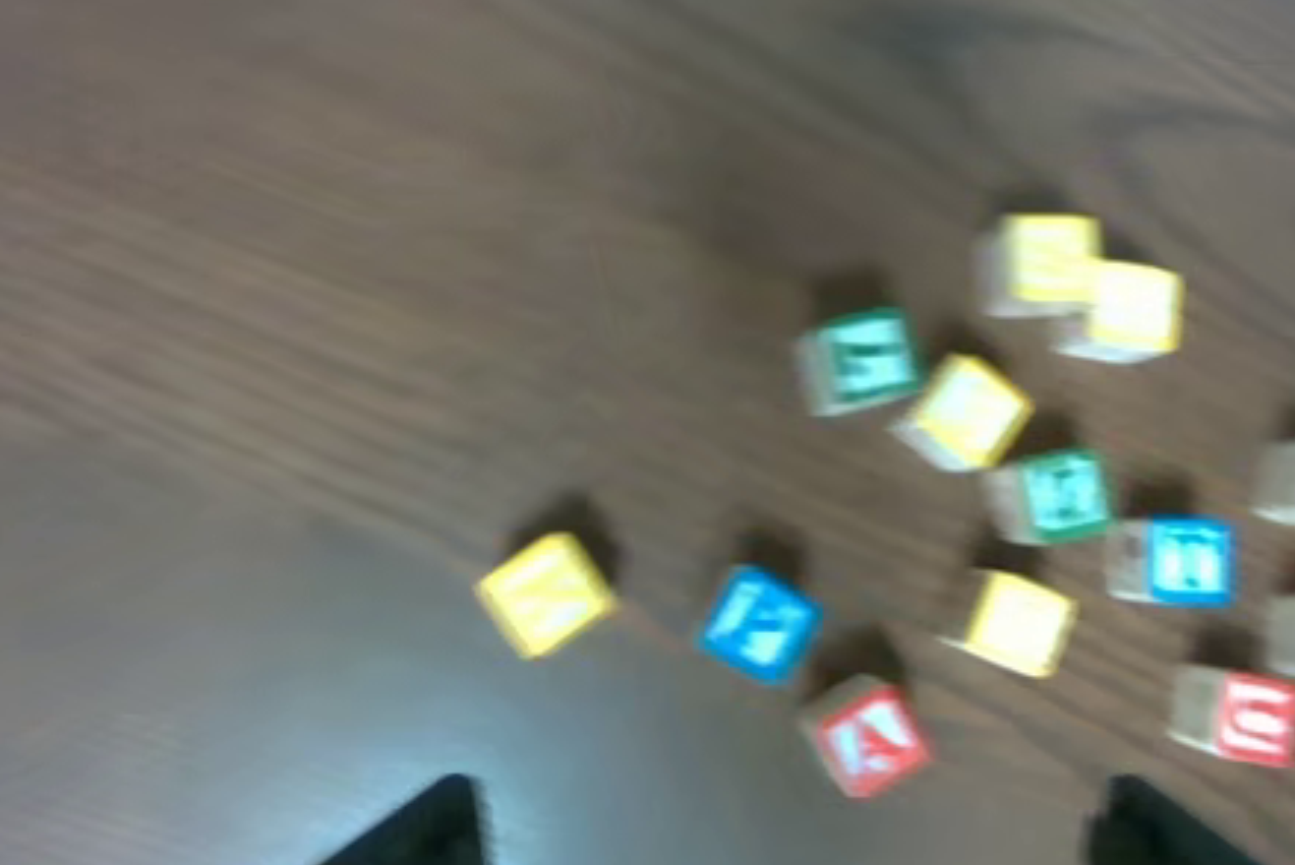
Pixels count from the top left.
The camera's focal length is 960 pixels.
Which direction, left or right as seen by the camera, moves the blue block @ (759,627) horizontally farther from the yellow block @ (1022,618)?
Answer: Left
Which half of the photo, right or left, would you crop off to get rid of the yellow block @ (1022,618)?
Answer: Right
